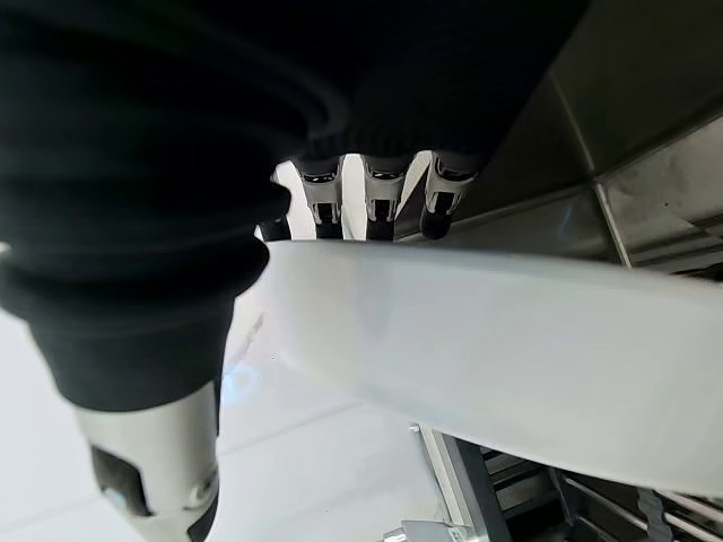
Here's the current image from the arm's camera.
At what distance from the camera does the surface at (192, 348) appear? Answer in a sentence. The distance from the camera to the surface at (192, 348) is 6.4 cm.
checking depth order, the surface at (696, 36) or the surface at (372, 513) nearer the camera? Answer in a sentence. Depth-wise, of the surface at (696, 36) and the surface at (372, 513), the nearer is the surface at (696, 36).
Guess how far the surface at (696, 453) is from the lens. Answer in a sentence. In camera coordinates, the surface at (696, 453) has a depth of 8.2 cm.
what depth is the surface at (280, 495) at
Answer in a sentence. From the lens, the surface at (280, 495) is about 48.3 cm away.
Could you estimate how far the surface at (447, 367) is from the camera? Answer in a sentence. The surface at (447, 367) lies at roughly 10.6 cm from the camera.
